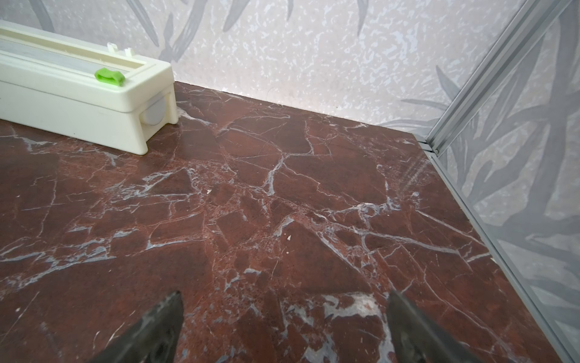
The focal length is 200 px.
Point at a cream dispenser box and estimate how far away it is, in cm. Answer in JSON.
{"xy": [78, 91], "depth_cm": 19.9}
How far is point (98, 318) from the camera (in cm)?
14.2
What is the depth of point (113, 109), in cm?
20.6
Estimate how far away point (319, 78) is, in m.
0.412
